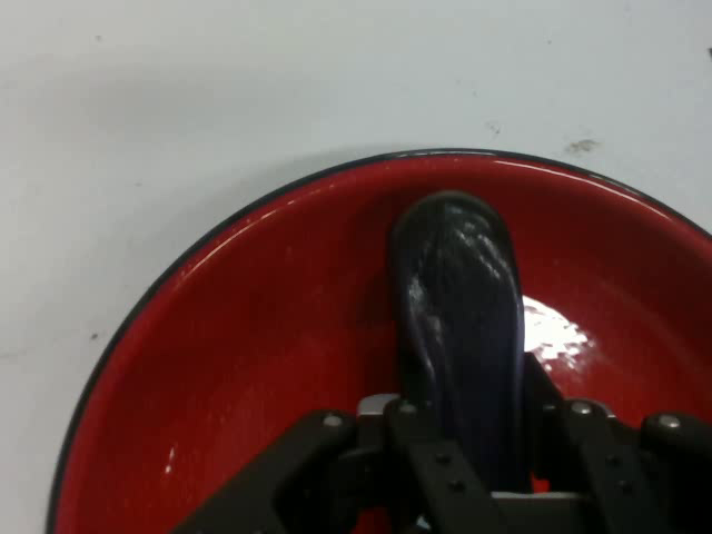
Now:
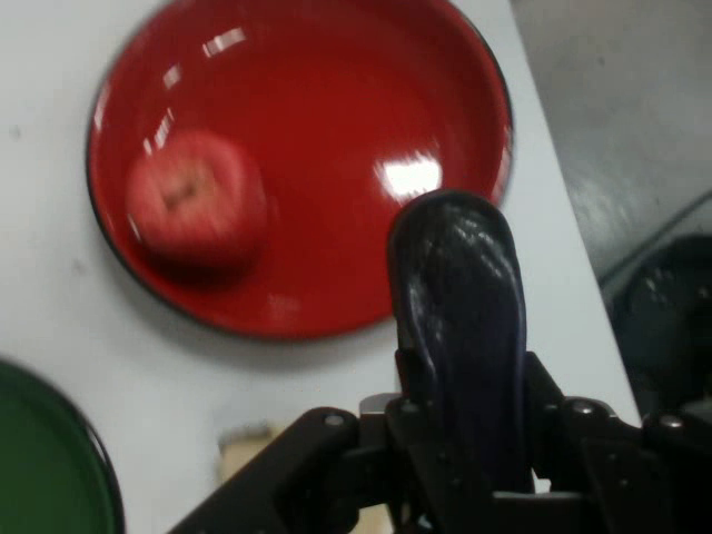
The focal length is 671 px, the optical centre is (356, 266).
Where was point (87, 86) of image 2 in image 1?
[82, 367]
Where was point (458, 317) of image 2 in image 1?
moved
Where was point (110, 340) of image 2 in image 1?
out of view
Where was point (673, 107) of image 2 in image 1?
out of view
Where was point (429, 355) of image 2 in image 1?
moved
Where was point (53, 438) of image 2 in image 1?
out of view
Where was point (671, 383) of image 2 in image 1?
out of view
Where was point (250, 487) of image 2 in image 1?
on the gripper
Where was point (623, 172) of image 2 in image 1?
out of view
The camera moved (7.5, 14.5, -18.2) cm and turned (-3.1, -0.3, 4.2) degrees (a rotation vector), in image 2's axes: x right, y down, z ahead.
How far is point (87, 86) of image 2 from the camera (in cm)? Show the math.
Match in image 1: (82, 367)
Lens distortion: small
With the camera's turn undone = (82, 367) rotated by (3.1, 0.3, -4.2) degrees = (95, 349)
Shift in y = 349 - 86 = 263 px
Pixels from centre = 349 - 266 = 83 px
Depth = (focal length * move down - pixels from centre * move ahead) / shift = (671 * 14.5 - 83 * (-18.2)) / 263 = (9729.5 - (-1510.6)) / 263 = 11240.1 / 263 = 42.7 cm
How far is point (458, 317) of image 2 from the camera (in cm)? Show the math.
Match in image 1: it moved, so can't triangulate
Depth by eye ≈ 16.6 cm
